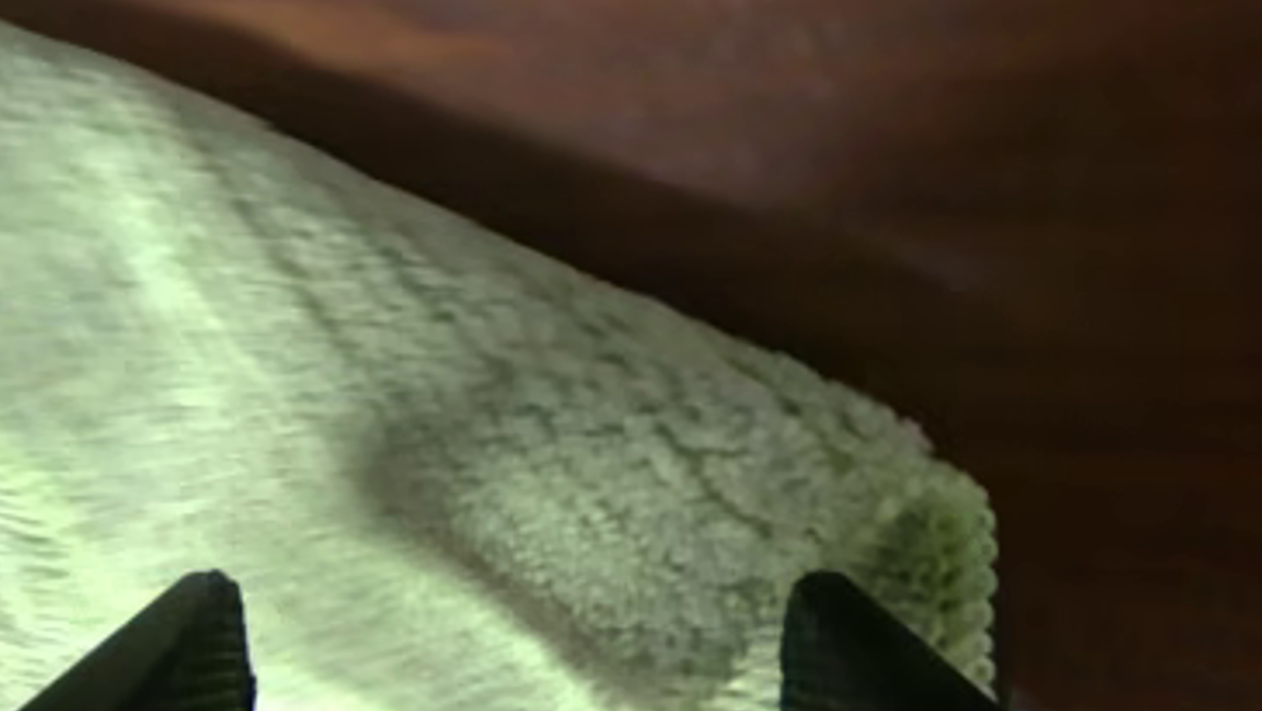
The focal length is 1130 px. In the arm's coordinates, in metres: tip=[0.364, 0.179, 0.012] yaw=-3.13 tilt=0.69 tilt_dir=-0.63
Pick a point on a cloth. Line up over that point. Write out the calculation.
Cloth: pixel (39, 352)
Spot straight below the gripper: (609, 594)
Error right in the image: about -0.093 m
Error up in the image: about 0.017 m
Image right, in the arm's axes = (cos(yaw), sin(yaw)) = (cos(-3.13), sin(-3.13)) = (-1.000, -0.012)
Image up, in the arm's axes = (-sin(yaw), cos(yaw)) = (0.012, -1.000)
Move = error right * image right + error up * image up = -0.093 * (-1.000, -0.012) + 0.017 * (0.012, -1.000) = (0.093, -0.016) m
New position = tip + move = (0.364, 0.179) + (0.093, -0.016) = (0.457, 0.163) m
Distance to move = sqrt(0.093^2 + (-0.016)^2) = 0.094 m
Lined up before moving (within 0.02 m)? 0.094 >= 0.02, so no
